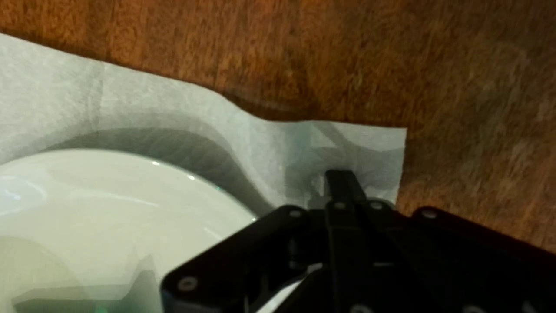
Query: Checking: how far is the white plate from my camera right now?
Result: Approximately 0.178 m.
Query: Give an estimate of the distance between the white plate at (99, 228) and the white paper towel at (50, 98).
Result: Approximately 0.074 m.
